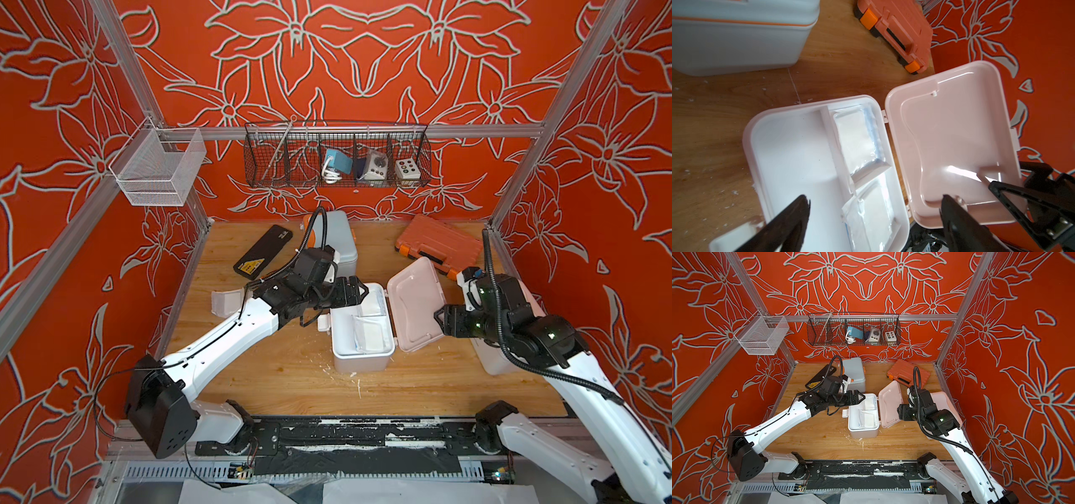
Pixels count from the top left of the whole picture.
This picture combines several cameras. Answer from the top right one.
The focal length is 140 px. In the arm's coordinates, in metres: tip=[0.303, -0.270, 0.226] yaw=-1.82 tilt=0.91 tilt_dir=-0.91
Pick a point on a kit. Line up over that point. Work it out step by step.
Kit: pixel (793, 152)
Going straight down, the gripper lands at: (824, 180)
Error right in the image ≈ -0.037 m
Error up in the image ≈ 0.031 m
Image right, in the arm's axes = (cos(yaw), sin(yaw)) = (cos(-1.82), sin(-1.82)) = (-0.247, -0.969)
Image up, in the arm's axes = (-sin(yaw), cos(yaw)) = (0.969, -0.247)
Move = error right × image right + error up × image up = -0.037 × (-0.247, -0.969) + 0.031 × (0.969, -0.247) = (0.039, 0.028) m
New position = tip + move = (0.303, -0.270) + (0.039, 0.028) = (0.342, -0.242) m
Length of the move = √(0.039² + 0.028²) = 0.048 m
Lined up already (within 0.02 m)? 0.048 ≥ 0.02, so no
